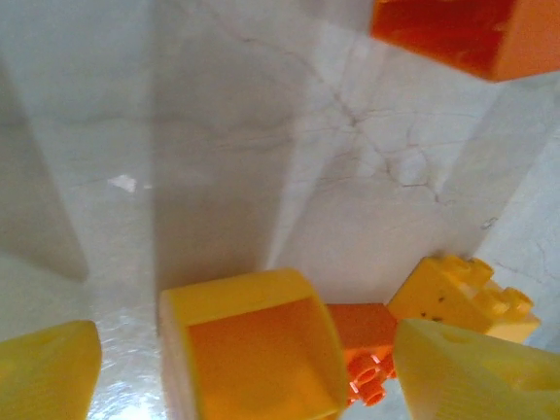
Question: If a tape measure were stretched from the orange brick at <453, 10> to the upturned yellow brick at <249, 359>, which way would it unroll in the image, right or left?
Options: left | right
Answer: left

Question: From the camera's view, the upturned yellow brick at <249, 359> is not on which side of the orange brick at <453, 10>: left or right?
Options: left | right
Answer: right

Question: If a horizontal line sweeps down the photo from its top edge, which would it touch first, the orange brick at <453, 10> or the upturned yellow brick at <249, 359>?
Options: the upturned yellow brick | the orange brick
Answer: the orange brick

